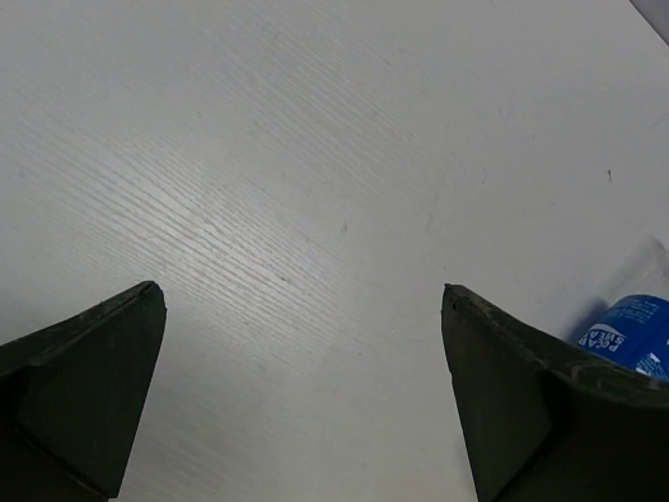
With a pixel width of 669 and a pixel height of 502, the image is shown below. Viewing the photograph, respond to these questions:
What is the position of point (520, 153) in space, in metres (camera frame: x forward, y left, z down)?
(0.385, -0.143, -0.075)

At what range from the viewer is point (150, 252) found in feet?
0.861

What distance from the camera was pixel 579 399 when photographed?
0.232 feet

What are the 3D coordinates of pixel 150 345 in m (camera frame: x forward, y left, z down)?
(0.137, 0.051, 0.026)

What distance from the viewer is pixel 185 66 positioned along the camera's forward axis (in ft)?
0.914

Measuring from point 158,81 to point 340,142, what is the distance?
4.50 inches

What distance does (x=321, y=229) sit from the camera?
1.006ft

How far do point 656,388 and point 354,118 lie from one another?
273mm

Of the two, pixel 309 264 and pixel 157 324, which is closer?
pixel 157 324

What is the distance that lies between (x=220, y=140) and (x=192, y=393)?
14.1 centimetres

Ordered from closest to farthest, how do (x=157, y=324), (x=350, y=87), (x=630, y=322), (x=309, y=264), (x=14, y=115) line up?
(x=157, y=324), (x=14, y=115), (x=309, y=264), (x=350, y=87), (x=630, y=322)

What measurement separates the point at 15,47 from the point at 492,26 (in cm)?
32.5

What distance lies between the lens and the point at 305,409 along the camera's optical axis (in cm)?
29.2

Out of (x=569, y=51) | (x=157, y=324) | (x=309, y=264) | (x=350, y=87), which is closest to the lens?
(x=157, y=324)

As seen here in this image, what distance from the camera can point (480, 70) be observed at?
1.228ft

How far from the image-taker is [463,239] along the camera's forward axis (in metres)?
0.354

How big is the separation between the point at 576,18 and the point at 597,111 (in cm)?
8.2

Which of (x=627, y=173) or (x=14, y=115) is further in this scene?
(x=627, y=173)

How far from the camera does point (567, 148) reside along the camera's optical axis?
408mm

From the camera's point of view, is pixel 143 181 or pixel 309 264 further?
pixel 309 264

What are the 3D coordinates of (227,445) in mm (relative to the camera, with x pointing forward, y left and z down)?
(271, 58, 105)

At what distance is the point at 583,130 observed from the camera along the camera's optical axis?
1.373 ft

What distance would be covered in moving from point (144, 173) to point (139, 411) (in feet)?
0.543
